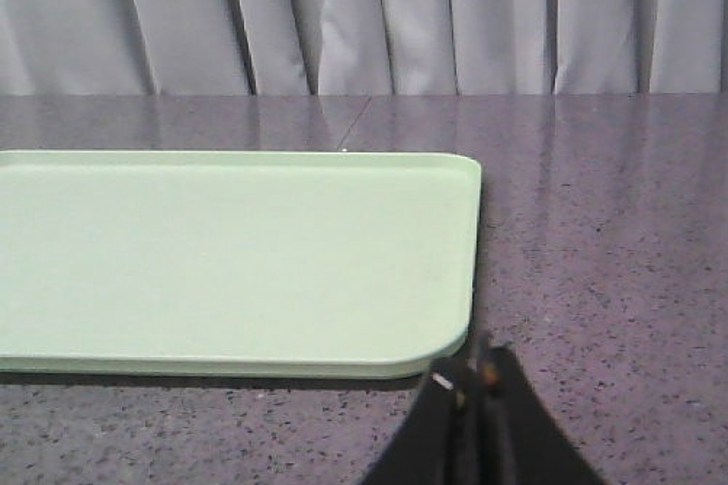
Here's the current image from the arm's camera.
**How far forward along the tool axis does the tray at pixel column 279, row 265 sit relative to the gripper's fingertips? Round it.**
roughly 25 cm

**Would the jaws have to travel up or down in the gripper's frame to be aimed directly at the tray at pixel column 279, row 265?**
down

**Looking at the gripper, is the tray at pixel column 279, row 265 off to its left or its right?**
left

